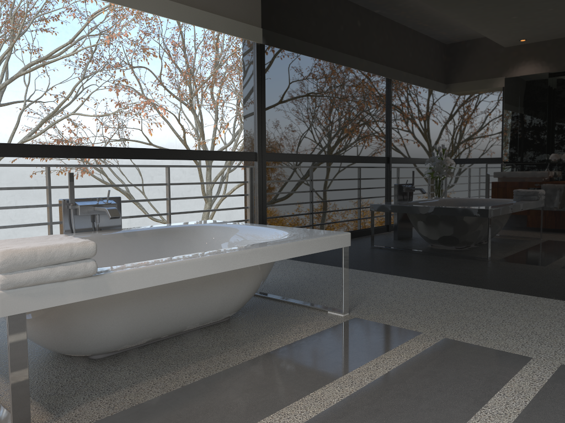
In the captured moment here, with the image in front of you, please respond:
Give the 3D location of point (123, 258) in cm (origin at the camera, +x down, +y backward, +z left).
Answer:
(32, -305, 99)

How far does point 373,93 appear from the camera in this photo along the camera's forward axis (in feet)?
13.6

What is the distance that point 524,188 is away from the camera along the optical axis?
3.39m

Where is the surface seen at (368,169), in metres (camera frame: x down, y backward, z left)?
(-0.32, -4.22, -0.74)

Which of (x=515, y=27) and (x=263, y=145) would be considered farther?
(x=263, y=145)

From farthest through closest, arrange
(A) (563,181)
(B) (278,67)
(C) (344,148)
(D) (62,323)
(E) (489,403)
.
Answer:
(B) (278,67) > (C) (344,148) > (A) (563,181) > (D) (62,323) > (E) (489,403)

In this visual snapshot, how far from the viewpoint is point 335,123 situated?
4423 millimetres

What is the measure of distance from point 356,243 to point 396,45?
1.69 meters

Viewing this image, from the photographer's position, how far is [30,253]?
5.18 ft

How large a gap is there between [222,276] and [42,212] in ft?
10.1

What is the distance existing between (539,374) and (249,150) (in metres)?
7.69

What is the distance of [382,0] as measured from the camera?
4037 millimetres

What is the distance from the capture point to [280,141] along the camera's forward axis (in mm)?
4882

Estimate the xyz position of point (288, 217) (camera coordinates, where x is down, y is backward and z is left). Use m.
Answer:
(0.11, -4.87, -0.06)

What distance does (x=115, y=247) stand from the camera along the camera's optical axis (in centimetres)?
304

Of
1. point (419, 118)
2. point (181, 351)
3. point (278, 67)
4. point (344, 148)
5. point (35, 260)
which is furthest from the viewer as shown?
point (278, 67)

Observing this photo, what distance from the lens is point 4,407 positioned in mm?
1830

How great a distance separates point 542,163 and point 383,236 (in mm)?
1352

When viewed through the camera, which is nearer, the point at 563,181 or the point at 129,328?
the point at 129,328

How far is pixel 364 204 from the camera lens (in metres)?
4.26

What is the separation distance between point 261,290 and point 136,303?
1.55 metres

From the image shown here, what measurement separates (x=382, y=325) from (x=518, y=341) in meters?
0.69

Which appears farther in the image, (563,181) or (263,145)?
(263,145)
